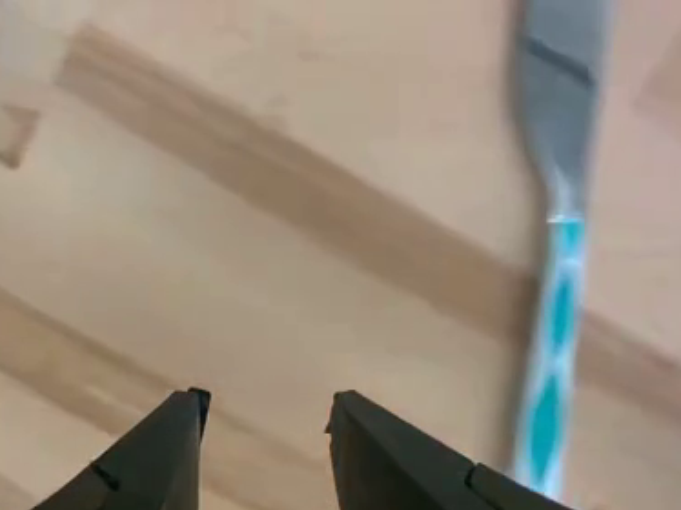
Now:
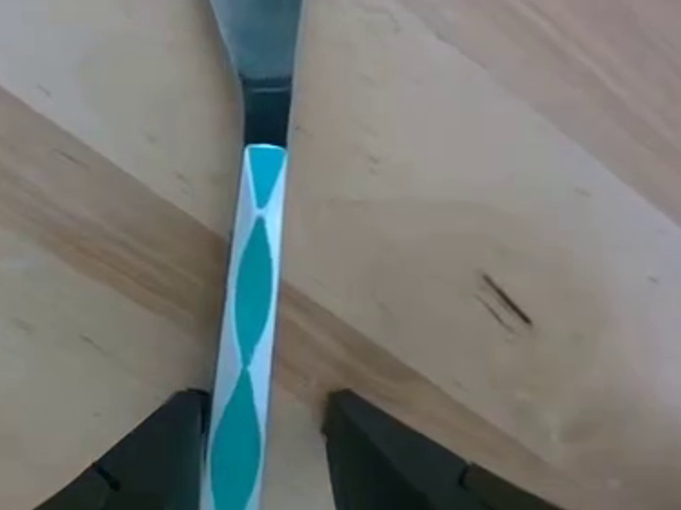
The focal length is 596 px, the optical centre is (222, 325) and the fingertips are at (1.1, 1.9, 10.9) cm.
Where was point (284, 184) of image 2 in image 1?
[586, 243]
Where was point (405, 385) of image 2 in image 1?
[669, 371]
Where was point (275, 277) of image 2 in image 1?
[578, 305]
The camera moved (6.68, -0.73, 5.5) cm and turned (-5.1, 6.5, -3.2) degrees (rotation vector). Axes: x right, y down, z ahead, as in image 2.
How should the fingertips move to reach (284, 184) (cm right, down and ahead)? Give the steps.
Match in image 1: (586, 243)
Lens distortion: small
Corrected for the turn = (586, 243) rotated by (5.1, -6.5, 3.2) degrees = (508, 213)
Shift in x = 508 - 284 = 224 px
Pixels from centre = 508 - 222 = 286 px
Depth = (focal length × move right - pixels from centre × move ahead) / shift = (596 × 6.68 - 286 × 5.5) / 224 = (3981.28 - 1573) / 224 = 2408.28 / 224 = 10.8 cm
Right of the camera = (x - centre x) × depth / focal length = (284 - 222) × 10.8 / 596 = 1.1 cm
Down from the camera = (y - centre y) × depth / focal length = (184 - 325) × 10.8 / 596 = -2.6 cm
From the fingertips = (right, down, depth) - fingertips = (1.1, -2.6, 10.8) - (1.1, 1.9, 10.9) = (0.0, -4.5, -0.1) cm
Between the fingers? no
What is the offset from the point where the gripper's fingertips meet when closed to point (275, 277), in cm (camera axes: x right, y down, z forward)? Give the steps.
Match in image 1: (578, 305)
Lens distortion: small
Corrected for the turn = (578, 305) rotated by (5.1, -6.5, 3.2) degrees = (495, 271)
Shift in x = 495 - 275 = 220 px
Pixels from centre = 495 - 222 = 273 px
Depth = (focal length × move right - pixels from centre × move ahead) / shift = (596 × 6.68 - 273 × 5.5) / 220 = (3981.28 - 1501.5) / 220 = 2479.78 / 220 = 11.3 cm
Right of the camera = (x - centre x) × depth / focal length = (275 - 222) × 11.3 / 596 = 1.0 cm
Down from the camera = (y - centre y) × depth / focal length = (277 - 325) × 11.3 / 596 = -0.9 cm
From the fingertips = (right, down, depth) - fingertips = (1.0, -0.9, 11.3) - (1.1, 1.9, 10.9) = (-0.1, -2.8, 0.4) cm
Between the fingers? no
